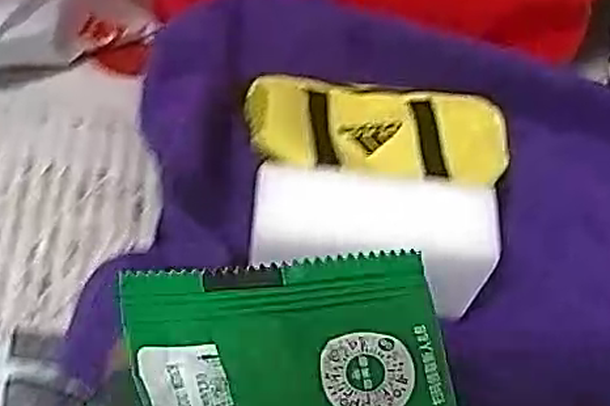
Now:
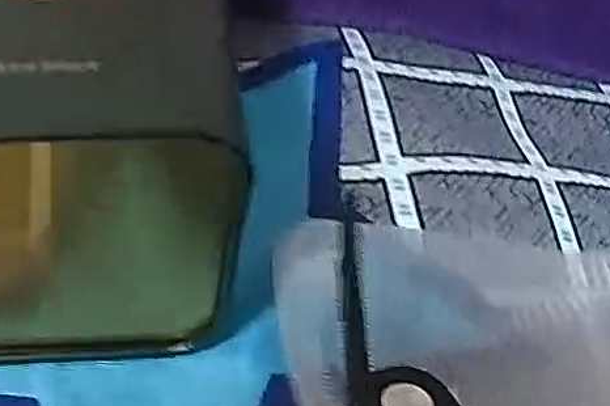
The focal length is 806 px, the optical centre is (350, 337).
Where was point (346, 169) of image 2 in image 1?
out of view
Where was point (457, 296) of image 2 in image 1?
out of view
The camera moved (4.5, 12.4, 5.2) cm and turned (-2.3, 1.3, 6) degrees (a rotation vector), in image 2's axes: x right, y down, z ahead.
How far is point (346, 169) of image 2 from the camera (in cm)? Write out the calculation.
Match in image 1: out of view, so can't triangulate
Estimated depth ≈ 19.9 cm
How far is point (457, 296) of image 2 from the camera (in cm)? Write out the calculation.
Match in image 1: out of view, so can't triangulate
Estimated depth ≈ 18.1 cm
